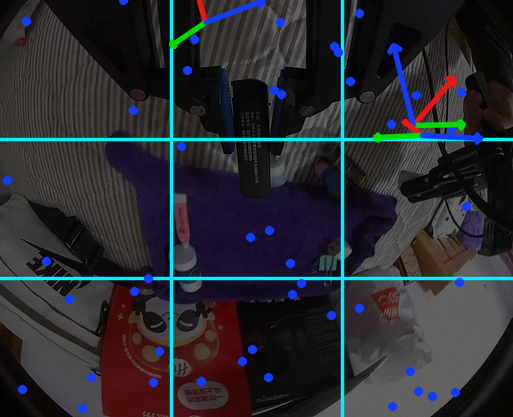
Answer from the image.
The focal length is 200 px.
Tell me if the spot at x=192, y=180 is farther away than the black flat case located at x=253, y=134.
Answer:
Yes
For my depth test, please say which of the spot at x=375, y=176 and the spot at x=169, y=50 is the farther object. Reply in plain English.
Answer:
Looks like the spot at x=375, y=176.
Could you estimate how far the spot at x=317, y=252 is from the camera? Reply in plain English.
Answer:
30.5cm or so.
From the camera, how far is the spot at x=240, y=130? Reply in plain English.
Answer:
It's roughly 11.1cm from the lens.
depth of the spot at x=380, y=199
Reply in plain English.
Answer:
Around 24.3cm.
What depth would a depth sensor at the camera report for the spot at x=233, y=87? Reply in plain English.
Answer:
That's 10.0cm.
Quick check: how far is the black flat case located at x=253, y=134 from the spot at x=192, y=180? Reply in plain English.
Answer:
That's roughly 8.3cm.
